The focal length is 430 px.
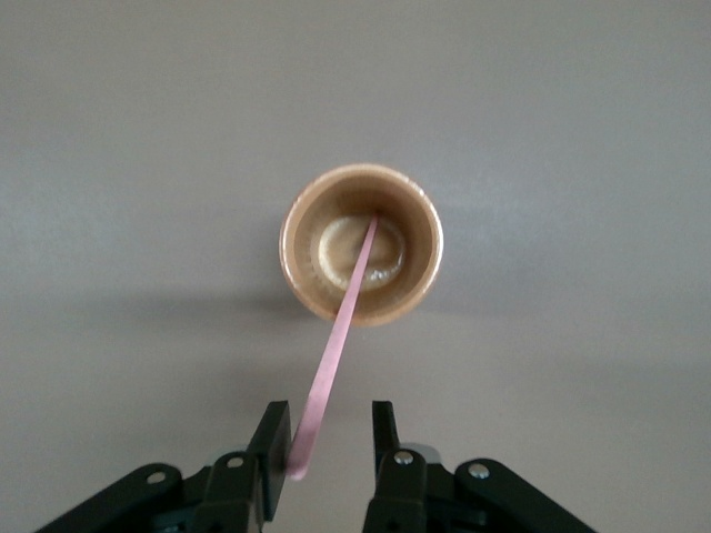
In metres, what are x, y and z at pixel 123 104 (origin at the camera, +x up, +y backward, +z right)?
(0.129, -0.335, -0.184)

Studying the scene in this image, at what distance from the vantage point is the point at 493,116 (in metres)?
0.332

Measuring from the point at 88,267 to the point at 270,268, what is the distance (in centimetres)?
14.6

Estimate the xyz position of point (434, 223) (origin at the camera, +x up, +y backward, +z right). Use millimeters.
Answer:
(22, -211, 38)

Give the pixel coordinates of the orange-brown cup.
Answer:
(357, 241)

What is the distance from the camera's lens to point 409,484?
104 millimetres

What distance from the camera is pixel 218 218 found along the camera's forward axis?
1.106 ft

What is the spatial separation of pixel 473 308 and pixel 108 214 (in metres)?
0.297

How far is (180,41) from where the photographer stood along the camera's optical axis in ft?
1.094

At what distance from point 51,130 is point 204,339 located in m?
0.205

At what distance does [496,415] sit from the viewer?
13.32 inches

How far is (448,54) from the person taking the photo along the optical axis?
331 mm

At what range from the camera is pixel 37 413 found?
0.343m

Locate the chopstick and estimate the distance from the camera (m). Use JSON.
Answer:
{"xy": [338, 340], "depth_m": 0.183}

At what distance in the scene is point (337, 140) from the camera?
1.095 feet

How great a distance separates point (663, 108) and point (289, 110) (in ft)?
0.952
